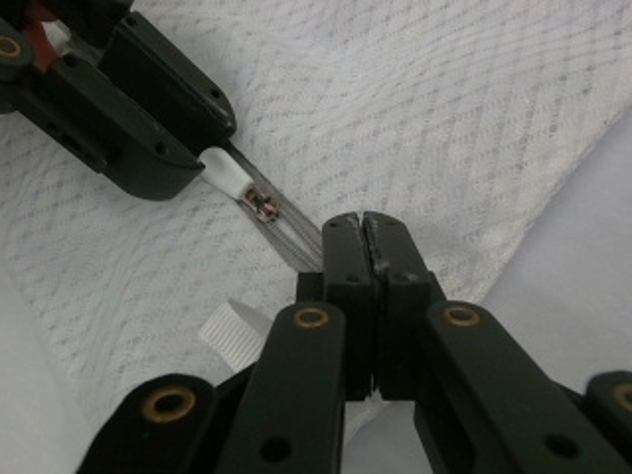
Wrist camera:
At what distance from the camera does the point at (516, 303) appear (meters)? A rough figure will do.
Approximately 0.10 meters.
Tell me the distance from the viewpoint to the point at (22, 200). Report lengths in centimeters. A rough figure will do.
Looks like 16 centimeters.
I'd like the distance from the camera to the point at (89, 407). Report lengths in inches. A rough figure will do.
I'd say 5 inches.
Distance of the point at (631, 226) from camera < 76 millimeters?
No.
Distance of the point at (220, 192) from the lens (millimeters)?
Its depth is about 134 millimeters.
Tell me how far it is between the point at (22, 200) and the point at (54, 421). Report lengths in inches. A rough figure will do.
It's about 3 inches.
